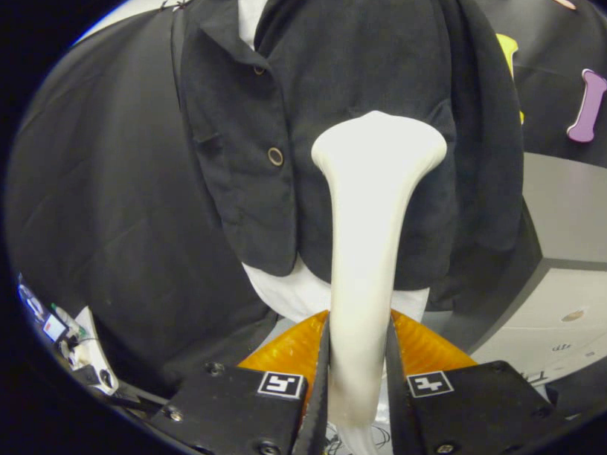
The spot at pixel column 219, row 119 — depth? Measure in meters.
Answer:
Close to 0.271 meters.
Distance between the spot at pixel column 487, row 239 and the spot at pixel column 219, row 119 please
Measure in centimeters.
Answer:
It's about 37.2 centimeters.
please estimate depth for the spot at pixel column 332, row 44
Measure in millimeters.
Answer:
I'd say 162 millimeters.
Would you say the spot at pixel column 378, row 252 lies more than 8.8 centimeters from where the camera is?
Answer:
Yes.
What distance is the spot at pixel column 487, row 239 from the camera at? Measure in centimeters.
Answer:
Around 21.1 centimeters.
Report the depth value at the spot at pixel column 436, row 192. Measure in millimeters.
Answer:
It's roughly 202 millimeters from the lens.
